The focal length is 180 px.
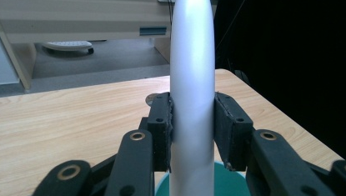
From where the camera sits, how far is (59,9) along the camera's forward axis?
106.6cm

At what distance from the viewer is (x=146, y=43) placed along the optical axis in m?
2.15

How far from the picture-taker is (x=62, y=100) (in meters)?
0.34

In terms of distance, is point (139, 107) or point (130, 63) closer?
point (139, 107)

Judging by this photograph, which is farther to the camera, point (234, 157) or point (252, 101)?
point (252, 101)

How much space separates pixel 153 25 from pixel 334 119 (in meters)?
1.23

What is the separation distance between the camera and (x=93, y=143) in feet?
0.89

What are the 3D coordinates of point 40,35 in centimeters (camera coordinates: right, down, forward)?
(-81.7, -38.6, 110.3)

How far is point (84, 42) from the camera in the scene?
170.6 cm

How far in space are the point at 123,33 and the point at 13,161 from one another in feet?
4.00

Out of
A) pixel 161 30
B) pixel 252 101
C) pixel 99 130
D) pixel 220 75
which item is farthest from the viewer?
pixel 161 30

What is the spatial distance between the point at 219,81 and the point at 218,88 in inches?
1.39

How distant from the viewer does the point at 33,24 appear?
3.465ft

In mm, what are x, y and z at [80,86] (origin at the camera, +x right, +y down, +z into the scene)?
(-692, -88, 1348)

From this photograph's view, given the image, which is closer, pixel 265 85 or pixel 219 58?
pixel 265 85

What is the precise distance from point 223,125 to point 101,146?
0.771ft

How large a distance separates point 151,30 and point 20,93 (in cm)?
100.1

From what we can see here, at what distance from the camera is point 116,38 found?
4.295 feet

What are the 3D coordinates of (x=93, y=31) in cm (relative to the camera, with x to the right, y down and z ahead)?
(-54.1, -45.1, 121.6)

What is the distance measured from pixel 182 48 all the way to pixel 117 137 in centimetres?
23.2

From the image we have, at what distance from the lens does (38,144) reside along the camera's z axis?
0.26 metres

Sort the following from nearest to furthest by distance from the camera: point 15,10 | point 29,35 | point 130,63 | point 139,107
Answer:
point 139,107
point 15,10
point 29,35
point 130,63

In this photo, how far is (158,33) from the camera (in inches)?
56.08
